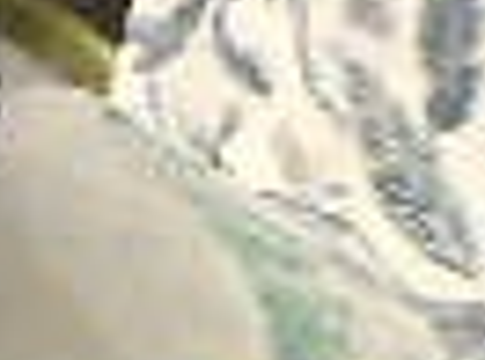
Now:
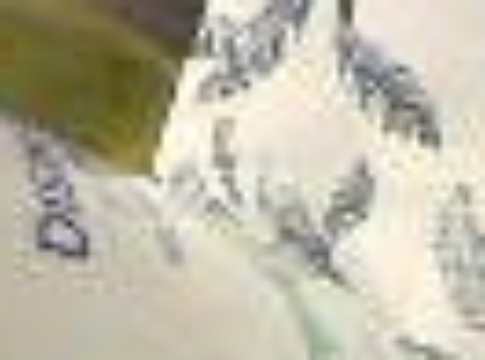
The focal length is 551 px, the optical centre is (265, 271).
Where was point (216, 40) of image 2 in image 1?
[141, 31]
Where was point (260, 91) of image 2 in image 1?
[172, 67]
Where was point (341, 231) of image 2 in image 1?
[224, 142]
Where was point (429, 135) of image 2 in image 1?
[265, 91]
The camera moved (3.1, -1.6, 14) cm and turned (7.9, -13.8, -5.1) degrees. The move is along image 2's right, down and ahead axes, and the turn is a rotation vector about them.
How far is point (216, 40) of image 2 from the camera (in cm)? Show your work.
In image 1: (141, 31)
Lens distortion: too large to triangulate
Depth by eye ≈ 18.8 cm
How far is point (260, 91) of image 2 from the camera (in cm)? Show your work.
In image 1: (172, 67)
Lens distortion: too large to triangulate
Depth by eye ≈ 16.9 cm
